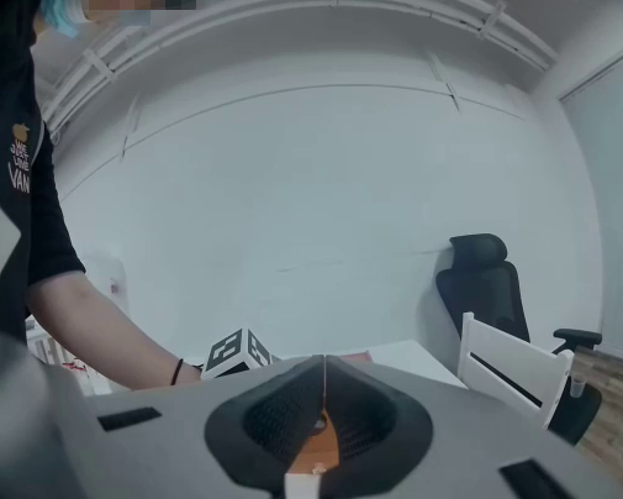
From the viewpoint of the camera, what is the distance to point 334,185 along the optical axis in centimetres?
90.7

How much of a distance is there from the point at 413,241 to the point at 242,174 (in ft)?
3.138

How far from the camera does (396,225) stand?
0.873 meters

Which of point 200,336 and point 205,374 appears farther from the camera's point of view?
point 200,336

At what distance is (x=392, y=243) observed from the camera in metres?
0.866

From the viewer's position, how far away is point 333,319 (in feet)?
2.794

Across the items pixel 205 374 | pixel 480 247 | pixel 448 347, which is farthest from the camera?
pixel 448 347

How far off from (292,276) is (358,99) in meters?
1.104

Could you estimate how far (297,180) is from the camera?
0.921 metres

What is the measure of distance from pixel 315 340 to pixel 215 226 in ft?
2.519

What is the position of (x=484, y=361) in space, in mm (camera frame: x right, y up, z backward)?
(524, -339, -372)

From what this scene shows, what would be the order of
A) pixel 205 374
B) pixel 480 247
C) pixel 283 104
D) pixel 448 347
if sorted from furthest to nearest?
pixel 283 104 → pixel 448 347 → pixel 480 247 → pixel 205 374

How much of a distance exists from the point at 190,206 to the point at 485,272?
1608mm

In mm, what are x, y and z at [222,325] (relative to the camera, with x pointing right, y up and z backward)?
(-467, -385, -884)

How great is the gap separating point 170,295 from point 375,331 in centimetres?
113.0

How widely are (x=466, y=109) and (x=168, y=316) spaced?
239.2 centimetres

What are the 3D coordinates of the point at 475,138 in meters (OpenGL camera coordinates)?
(1.079, 0.776, -0.888)

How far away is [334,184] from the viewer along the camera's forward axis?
35.73 inches

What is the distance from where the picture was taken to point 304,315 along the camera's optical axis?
2.829 feet

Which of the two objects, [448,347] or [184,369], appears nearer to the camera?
[184,369]

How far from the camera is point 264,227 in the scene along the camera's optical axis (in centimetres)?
91.1

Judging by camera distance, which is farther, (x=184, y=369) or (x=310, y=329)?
(x=310, y=329)

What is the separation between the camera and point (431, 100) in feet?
3.051
